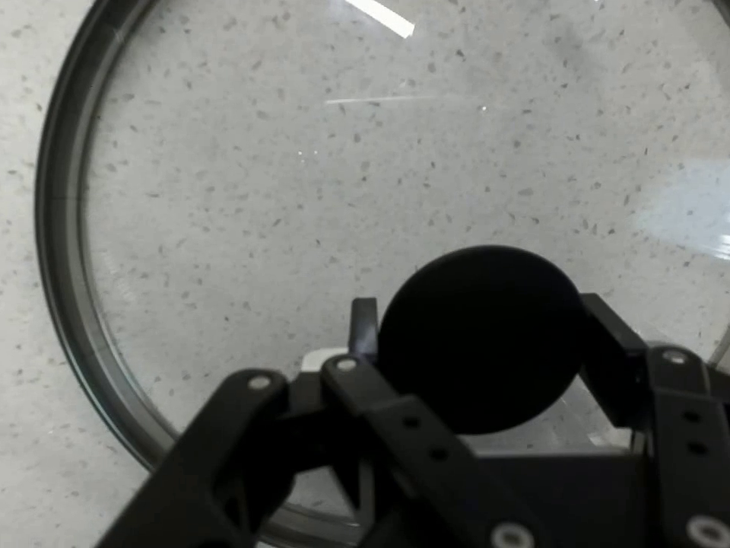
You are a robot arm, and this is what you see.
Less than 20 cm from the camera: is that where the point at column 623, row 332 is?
Yes
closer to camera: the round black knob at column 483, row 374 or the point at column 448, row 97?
round black knob at column 483, row 374
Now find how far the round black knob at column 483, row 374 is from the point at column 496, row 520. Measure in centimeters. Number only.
8.0
